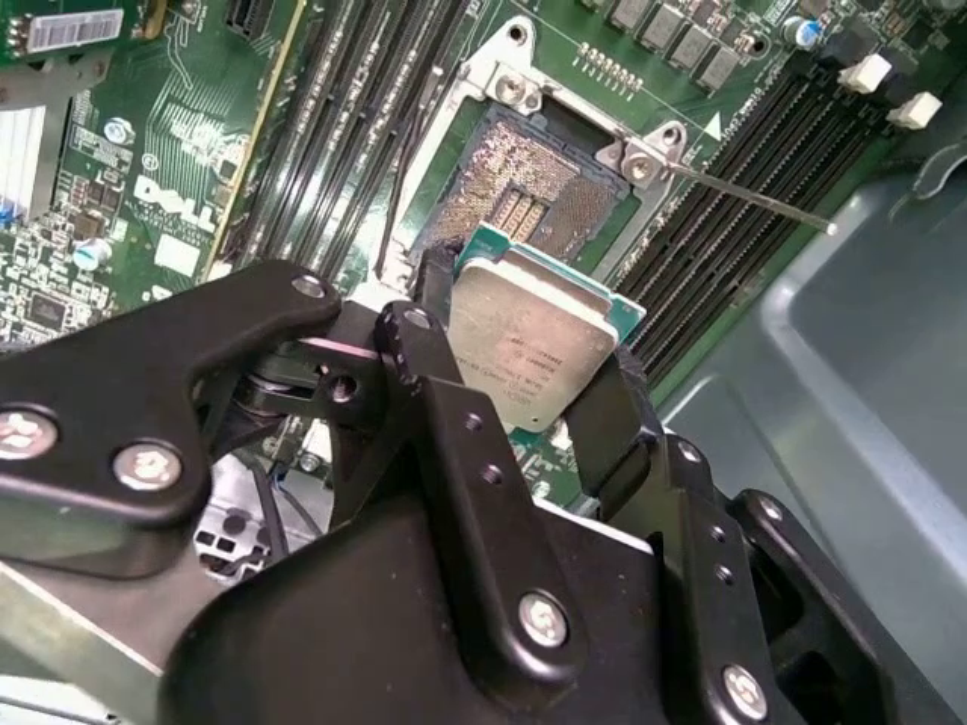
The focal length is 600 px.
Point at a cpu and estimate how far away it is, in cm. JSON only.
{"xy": [529, 339], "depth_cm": 14.6}
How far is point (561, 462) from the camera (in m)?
0.26
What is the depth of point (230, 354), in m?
0.09
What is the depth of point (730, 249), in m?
0.20
